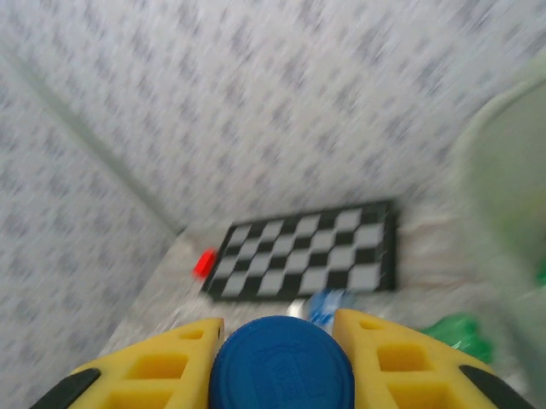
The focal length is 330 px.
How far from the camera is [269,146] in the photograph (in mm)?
614

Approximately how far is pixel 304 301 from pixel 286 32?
38.7 centimetres

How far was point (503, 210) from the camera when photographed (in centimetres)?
28.0

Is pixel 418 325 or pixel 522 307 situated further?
pixel 418 325

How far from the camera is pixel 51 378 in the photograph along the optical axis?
0.69 m

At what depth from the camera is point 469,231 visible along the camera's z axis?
0.616 ft

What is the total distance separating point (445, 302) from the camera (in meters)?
0.45

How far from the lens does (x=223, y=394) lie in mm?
73

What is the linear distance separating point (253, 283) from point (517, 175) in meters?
0.43

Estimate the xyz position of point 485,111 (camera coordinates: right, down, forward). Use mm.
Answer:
(158, -70, 247)

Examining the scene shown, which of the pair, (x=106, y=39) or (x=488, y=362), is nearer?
(x=488, y=362)

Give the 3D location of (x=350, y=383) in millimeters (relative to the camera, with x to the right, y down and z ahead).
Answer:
(17, 41, 75)

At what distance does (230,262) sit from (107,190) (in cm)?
39.1

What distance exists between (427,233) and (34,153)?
783mm

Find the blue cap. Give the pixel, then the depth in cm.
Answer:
[281, 362], 7.9 cm

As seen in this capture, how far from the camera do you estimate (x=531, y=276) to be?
313 mm

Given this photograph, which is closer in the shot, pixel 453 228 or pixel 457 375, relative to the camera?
pixel 457 375

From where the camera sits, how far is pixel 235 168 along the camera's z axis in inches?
27.23
